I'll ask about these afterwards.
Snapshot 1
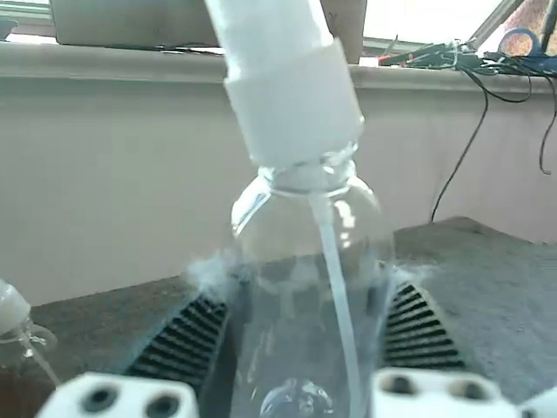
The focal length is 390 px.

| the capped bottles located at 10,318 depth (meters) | 0.209 |
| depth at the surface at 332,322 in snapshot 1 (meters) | 0.107 |
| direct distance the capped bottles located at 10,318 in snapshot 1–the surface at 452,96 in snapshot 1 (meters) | 0.627 |
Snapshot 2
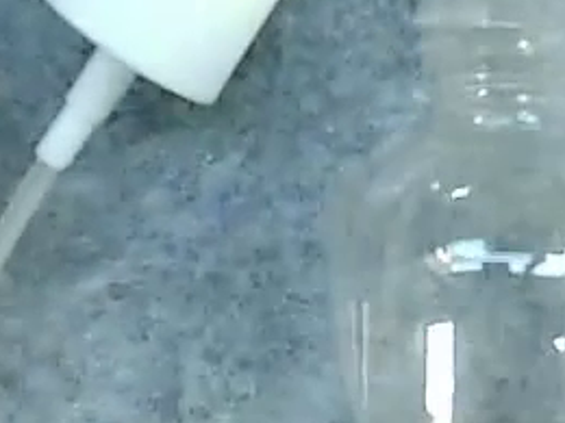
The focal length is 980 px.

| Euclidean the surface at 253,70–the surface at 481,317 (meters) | 0.044 |
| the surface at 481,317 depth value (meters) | 0.118 |
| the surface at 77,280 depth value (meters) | 0.142 |
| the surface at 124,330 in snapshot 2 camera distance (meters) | 0.143 |
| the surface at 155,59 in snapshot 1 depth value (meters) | 0.372 |
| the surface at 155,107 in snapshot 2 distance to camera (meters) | 0.134 |
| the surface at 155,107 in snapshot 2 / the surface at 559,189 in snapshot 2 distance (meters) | 0.054 |
